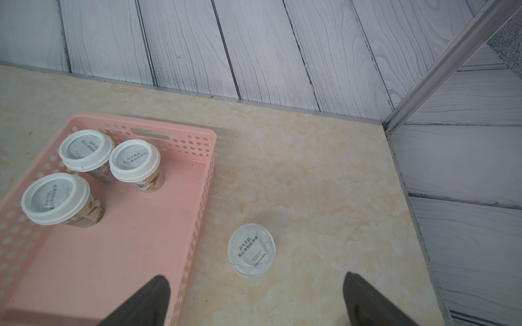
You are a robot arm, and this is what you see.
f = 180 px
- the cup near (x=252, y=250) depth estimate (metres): 0.269
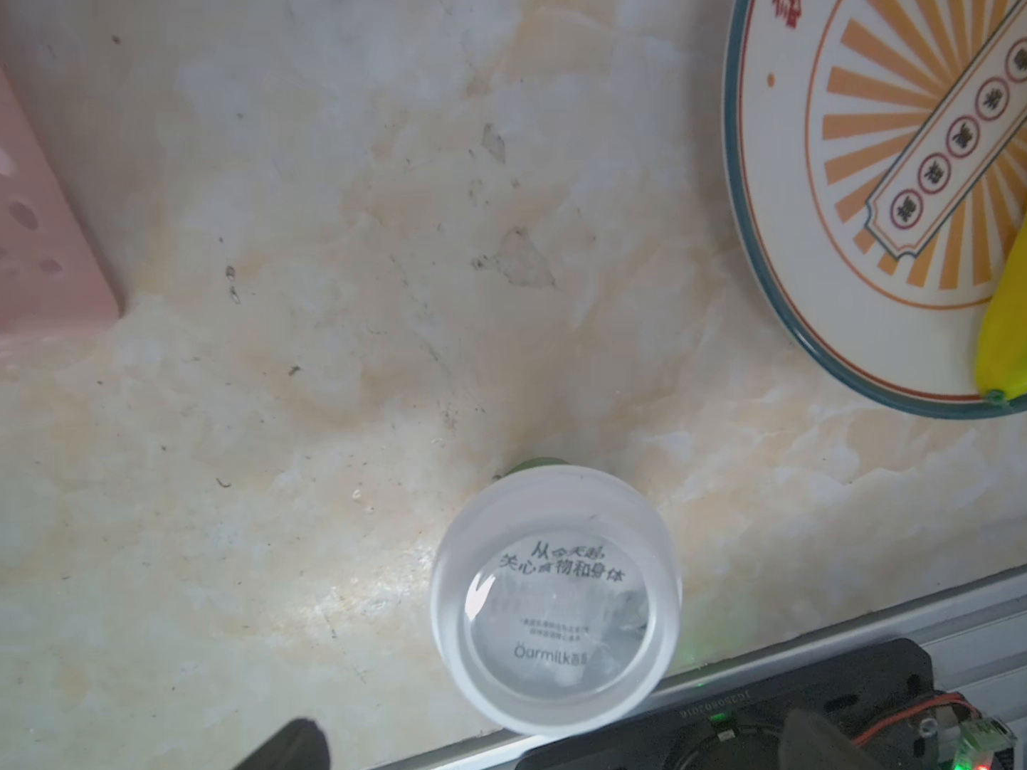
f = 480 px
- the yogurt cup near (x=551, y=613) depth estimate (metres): 0.124
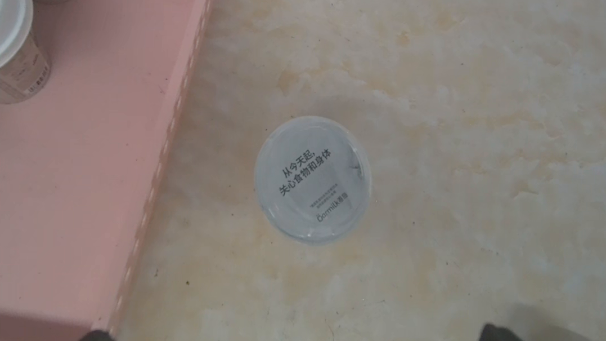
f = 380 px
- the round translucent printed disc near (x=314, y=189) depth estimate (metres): 0.218
